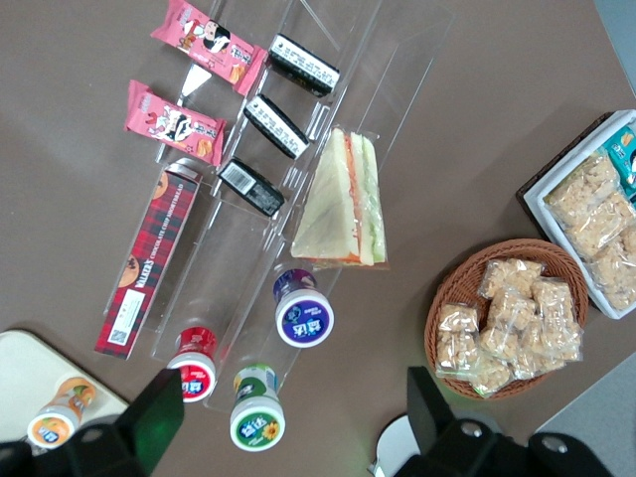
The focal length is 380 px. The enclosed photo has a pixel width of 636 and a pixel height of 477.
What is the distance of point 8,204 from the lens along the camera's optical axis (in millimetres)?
498

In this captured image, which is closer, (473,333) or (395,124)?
(395,124)

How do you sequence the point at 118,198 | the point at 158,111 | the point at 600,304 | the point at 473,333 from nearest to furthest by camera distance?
the point at 158,111, the point at 118,198, the point at 473,333, the point at 600,304

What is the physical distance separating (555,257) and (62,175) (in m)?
0.742

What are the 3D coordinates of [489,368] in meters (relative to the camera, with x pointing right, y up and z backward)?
(0.272, -0.210, -0.618)

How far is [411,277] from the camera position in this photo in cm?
63.6

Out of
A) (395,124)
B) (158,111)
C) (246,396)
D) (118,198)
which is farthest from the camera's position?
(395,124)

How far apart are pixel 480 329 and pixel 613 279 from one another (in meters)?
0.230

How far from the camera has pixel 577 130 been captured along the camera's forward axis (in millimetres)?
618

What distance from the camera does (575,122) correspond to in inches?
24.15

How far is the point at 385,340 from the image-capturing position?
2.155 feet

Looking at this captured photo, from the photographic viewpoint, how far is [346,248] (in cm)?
32.0

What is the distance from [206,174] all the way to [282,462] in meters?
0.525

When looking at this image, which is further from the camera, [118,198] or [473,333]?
[473,333]

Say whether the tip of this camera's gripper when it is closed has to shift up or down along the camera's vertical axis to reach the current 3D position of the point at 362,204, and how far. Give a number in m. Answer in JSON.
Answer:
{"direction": "up", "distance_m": 0.086}

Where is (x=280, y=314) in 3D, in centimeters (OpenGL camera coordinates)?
(-3.8, -7.0, -35.5)

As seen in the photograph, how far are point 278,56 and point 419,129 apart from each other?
0.894 feet

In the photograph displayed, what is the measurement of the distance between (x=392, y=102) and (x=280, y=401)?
0.516m

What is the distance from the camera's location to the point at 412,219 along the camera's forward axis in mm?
609

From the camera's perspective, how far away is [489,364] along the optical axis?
616 millimetres

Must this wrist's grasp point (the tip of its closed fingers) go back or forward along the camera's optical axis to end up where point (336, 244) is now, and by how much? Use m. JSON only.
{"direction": "forward", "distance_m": 0.180}

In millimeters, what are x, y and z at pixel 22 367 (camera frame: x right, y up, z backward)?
(-438, -187, -554)

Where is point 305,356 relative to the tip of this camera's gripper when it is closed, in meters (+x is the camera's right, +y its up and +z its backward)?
(-0.018, -0.142, -0.482)

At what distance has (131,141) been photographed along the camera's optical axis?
0.505 meters

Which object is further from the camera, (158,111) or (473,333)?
(473,333)

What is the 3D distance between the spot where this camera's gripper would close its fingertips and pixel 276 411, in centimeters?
26.2

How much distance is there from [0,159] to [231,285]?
0.334 meters
